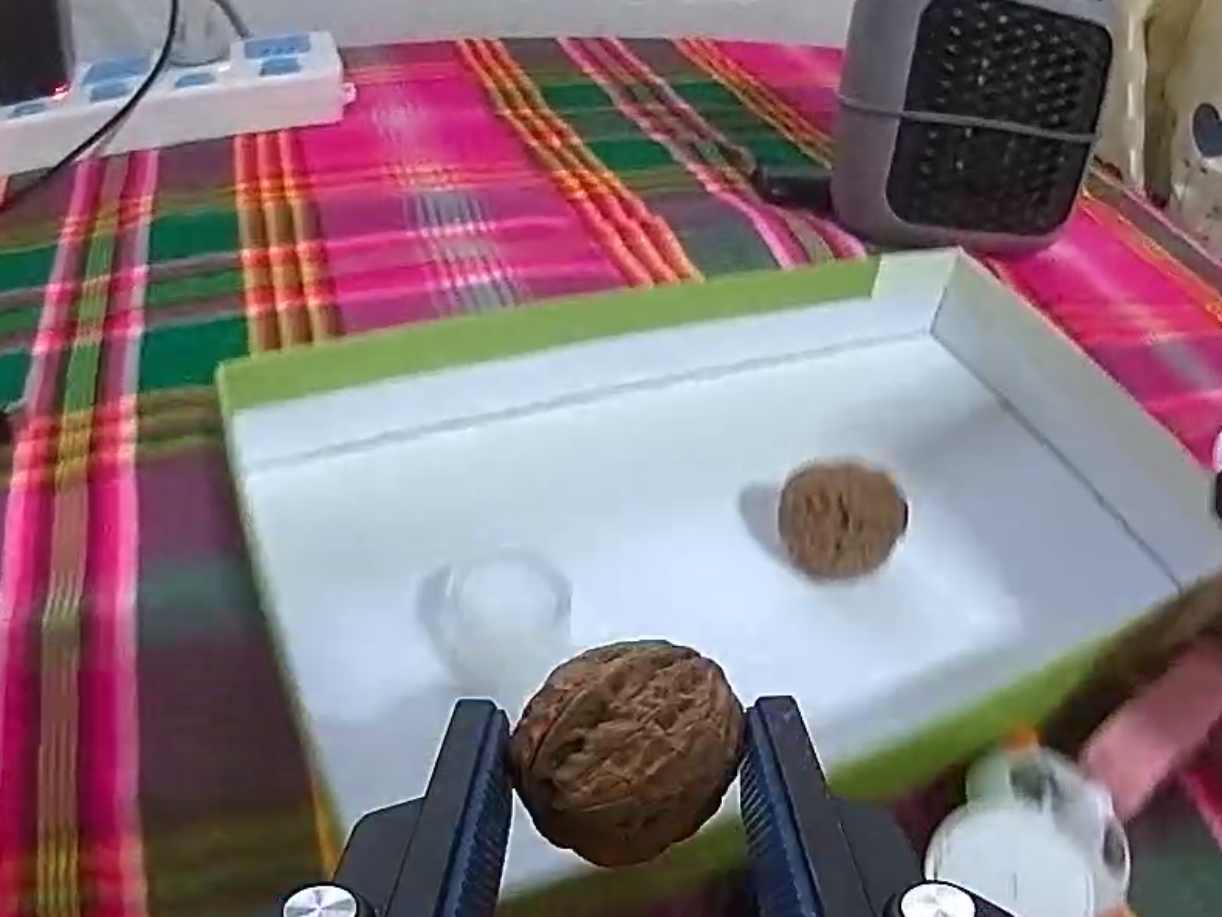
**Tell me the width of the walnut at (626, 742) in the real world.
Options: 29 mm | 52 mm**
29 mm

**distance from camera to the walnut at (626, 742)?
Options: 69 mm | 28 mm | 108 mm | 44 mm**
108 mm

